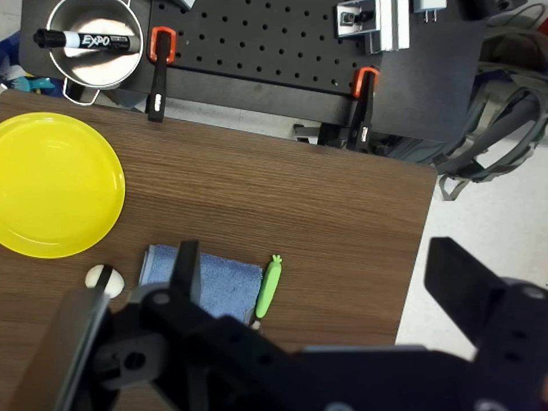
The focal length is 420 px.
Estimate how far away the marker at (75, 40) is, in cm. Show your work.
True size ≈ 11.9 cm
Edges: (33, 38), (140, 45)
Apparent size = √((140 - 33)² + (45 - 38)²) = 107 px
Depth = focal length × true size / apparent size = 420 × 11.9 / 107 = 46.7 cm
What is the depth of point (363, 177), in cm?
62.8
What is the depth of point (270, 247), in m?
0.619
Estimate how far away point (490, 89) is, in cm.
103.7
